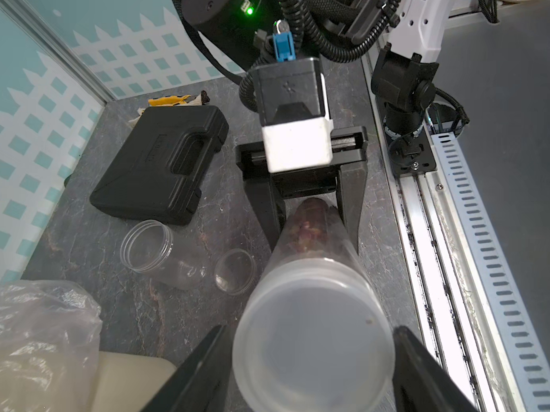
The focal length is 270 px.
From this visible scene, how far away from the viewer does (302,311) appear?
8.6cm

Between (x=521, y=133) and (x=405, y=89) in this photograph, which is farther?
(x=521, y=133)

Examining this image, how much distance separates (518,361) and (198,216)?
19.85 inches

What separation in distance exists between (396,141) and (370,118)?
3.34 inches

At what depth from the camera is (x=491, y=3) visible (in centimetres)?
50.8

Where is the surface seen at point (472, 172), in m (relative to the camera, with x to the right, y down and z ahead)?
(0.319, -0.051, 0.390)

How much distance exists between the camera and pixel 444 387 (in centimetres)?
6.3

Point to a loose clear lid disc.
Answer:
[233, 270]

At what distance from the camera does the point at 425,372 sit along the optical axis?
67mm

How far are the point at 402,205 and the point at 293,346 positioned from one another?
0.384 meters

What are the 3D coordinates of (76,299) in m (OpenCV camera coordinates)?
(-0.159, 0.070, 0.245)

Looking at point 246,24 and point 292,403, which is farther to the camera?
point 246,24

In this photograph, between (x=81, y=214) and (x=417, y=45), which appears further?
(x=81, y=214)

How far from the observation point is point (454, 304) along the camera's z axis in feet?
1.076

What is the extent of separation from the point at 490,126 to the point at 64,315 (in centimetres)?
59.9

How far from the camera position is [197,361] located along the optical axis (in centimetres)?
8.0

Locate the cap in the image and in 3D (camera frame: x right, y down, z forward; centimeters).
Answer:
[313,355], at (1.3, 4.5, 8.8)

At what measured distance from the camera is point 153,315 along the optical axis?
460 mm

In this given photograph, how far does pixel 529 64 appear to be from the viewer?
0.439 meters
